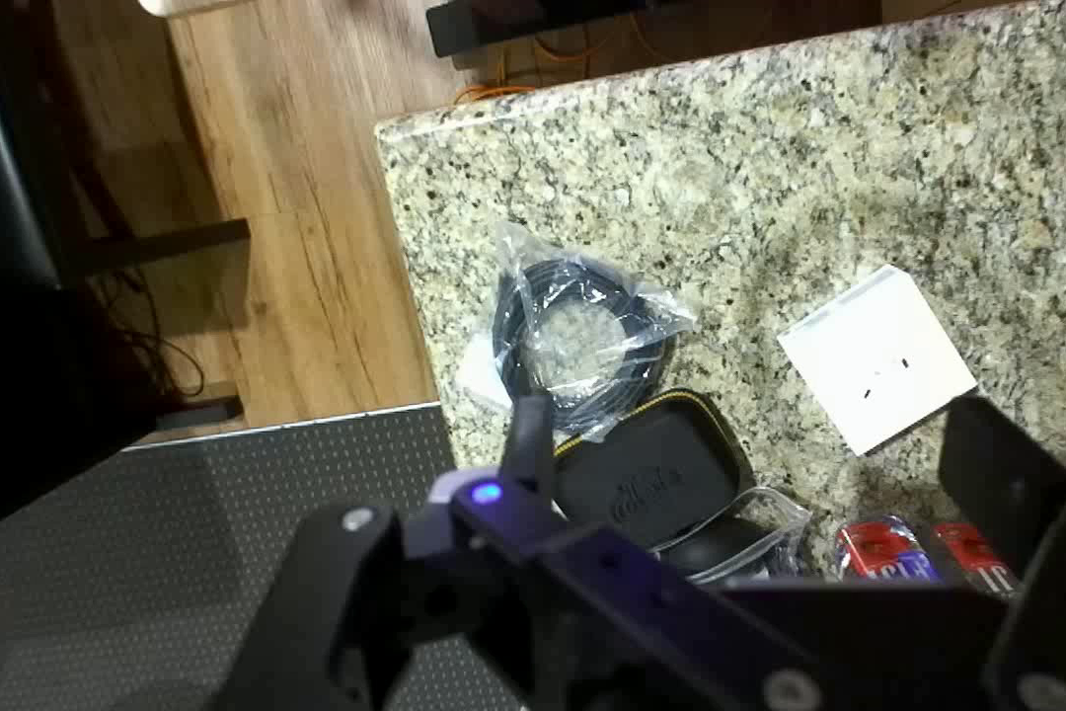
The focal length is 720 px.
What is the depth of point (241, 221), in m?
1.446
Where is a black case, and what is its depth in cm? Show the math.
Position in the image: (657, 474)
Endpoints: (619, 424), (683, 534)
Size in pixels = sqrt((683 - 619)**2 + (534 - 424)**2) = 127 px
True size ~ 9.9 cm
Distance from the camera = focal length * true size / size in pixels = 720 * 9.9 / 127 = 56.1 cm
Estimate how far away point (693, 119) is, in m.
0.520
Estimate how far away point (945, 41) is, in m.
0.495
